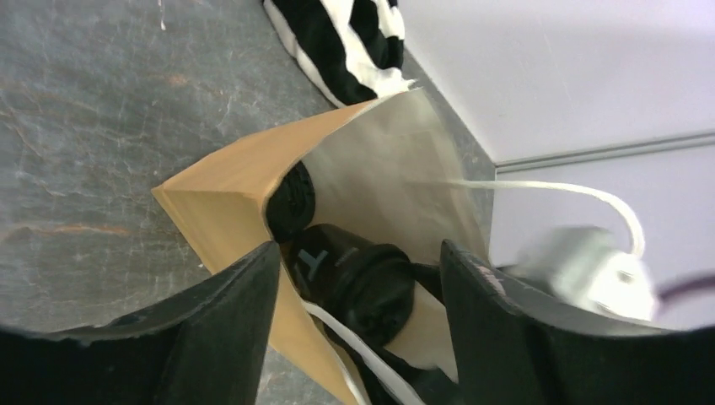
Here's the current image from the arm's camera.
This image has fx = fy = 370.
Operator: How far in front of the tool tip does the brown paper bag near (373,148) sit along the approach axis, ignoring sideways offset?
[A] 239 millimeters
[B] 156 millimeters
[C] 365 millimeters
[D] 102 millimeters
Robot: [B] 156 millimeters
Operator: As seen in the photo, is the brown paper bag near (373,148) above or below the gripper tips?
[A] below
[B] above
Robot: [B] above
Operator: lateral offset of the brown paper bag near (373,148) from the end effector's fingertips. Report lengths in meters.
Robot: right: 0.012 meters
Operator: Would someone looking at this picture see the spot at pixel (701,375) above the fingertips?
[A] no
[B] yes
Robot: [A] no
